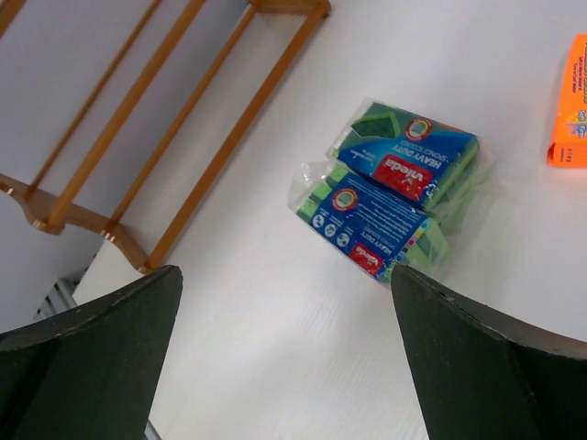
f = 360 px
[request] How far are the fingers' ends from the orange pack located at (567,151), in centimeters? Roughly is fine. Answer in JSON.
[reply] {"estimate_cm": 27}
